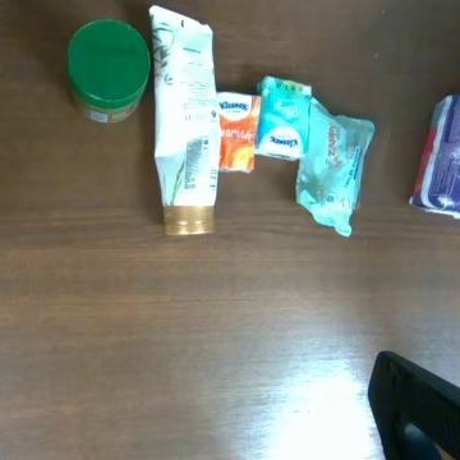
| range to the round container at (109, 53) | 328 millimeters |
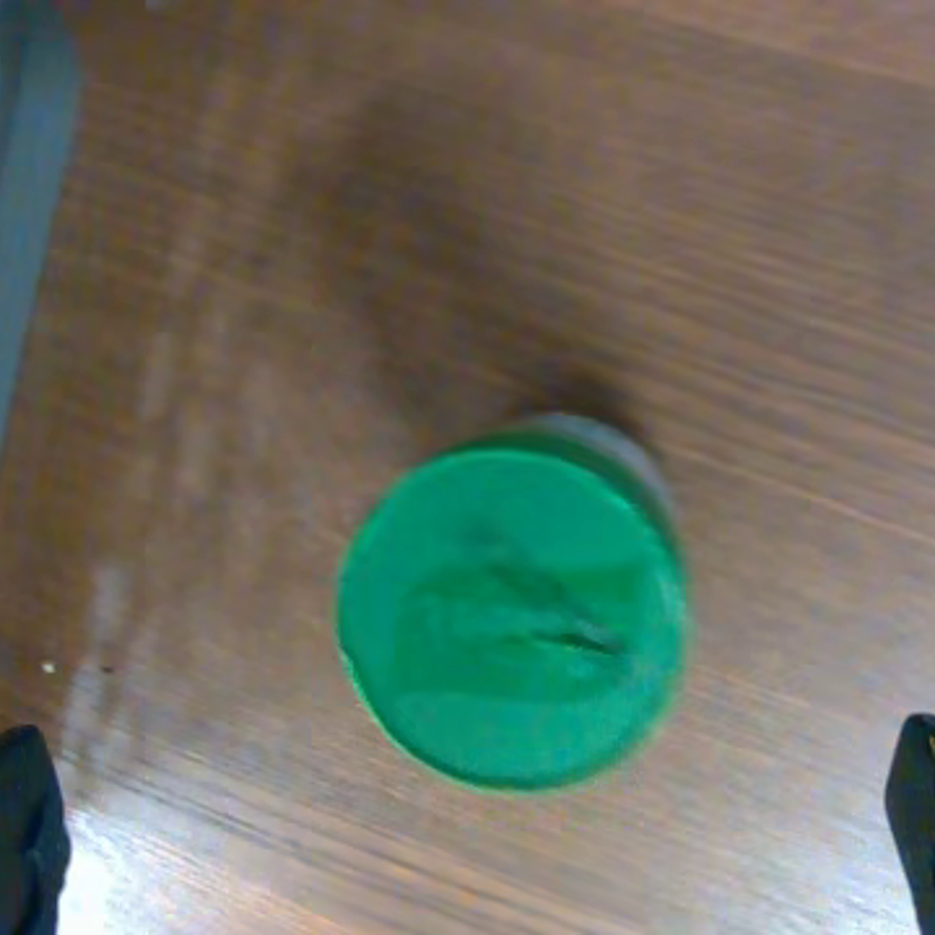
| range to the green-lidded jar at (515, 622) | 154 millimeters |
